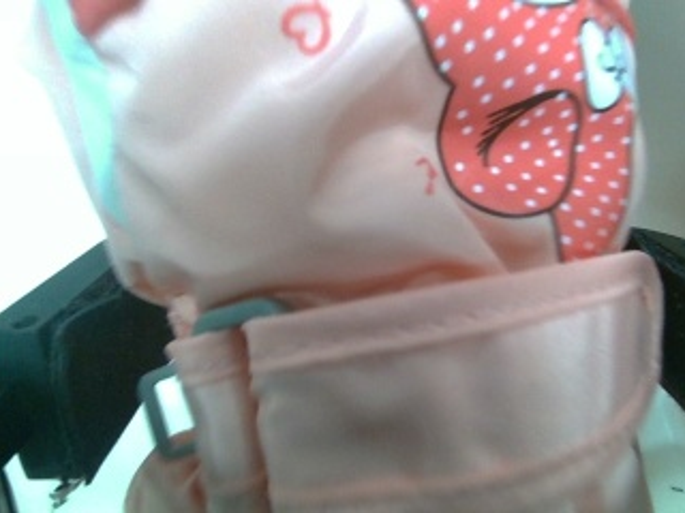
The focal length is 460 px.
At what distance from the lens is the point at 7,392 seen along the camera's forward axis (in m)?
0.06

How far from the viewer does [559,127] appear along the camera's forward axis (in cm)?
5.5

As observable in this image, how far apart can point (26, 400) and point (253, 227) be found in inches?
1.58

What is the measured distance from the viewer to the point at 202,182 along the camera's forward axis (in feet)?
0.17

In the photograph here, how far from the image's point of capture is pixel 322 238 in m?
0.05

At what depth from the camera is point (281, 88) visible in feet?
0.16

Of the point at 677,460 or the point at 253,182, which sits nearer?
the point at 253,182

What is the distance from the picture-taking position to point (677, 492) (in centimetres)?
12.5

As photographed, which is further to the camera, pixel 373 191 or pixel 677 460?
pixel 677 460

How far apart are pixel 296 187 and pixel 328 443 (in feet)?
0.10

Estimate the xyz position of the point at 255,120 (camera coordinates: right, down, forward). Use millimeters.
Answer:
(-9, -15, 50)

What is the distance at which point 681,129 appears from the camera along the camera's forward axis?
14.1cm

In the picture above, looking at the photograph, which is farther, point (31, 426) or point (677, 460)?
point (677, 460)

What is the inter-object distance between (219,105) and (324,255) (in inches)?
0.79

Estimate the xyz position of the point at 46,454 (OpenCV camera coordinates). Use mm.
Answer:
(-41, 27, 65)

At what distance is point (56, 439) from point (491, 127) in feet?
0.23

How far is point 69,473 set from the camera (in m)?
0.07

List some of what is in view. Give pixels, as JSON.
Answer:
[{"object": "grey strap buckle", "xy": [176, 370]}]
